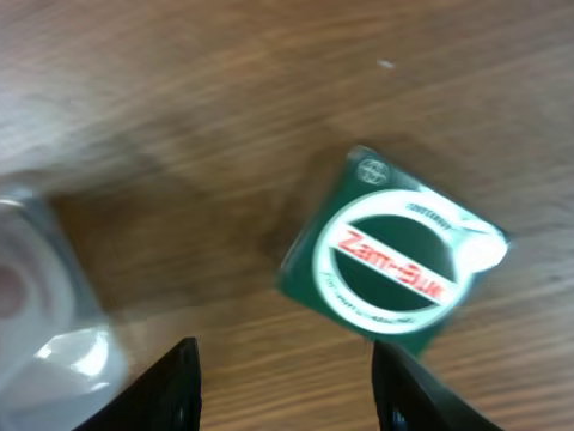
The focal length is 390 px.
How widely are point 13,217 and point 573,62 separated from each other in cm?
24.5

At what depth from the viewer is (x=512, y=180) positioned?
0.15m

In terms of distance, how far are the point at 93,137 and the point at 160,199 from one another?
39 mm

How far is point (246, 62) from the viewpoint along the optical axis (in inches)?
6.06

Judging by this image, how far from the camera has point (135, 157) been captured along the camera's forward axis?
0.556 feet

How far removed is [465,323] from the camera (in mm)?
173

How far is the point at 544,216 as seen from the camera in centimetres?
15.7

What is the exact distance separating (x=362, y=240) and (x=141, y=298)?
112 mm

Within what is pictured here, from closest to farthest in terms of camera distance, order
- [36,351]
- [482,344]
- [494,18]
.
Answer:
[494,18] < [482,344] < [36,351]

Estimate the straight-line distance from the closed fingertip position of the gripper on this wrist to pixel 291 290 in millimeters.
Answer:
53

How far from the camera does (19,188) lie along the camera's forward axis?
0.18 metres

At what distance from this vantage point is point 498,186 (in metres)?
0.15

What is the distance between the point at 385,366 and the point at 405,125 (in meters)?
0.10

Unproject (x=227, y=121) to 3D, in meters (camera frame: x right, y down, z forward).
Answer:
(-0.024, -0.039, 0.161)

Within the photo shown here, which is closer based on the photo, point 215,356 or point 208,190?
point 208,190

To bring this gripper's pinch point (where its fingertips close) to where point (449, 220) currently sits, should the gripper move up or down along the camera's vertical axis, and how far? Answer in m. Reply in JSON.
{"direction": "up", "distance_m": 0.033}

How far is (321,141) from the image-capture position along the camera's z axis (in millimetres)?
158

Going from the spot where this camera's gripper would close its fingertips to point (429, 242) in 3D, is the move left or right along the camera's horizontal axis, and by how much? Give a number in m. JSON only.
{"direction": "right", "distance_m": 0.049}

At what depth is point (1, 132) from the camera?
0.567 ft

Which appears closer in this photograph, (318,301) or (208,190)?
(318,301)

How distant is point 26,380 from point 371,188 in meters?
0.21

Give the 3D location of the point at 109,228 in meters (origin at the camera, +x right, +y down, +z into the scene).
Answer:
(-0.081, 0.006, 0.178)

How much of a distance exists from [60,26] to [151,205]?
8.1cm

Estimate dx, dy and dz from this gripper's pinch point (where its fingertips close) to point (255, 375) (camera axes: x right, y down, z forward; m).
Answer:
(-0.018, 0.044, 0.097)

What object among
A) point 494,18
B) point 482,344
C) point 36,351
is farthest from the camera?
point 36,351

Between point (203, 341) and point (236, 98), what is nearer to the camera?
point (236, 98)

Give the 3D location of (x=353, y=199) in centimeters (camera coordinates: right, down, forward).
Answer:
(2.3, -0.6, 13.5)
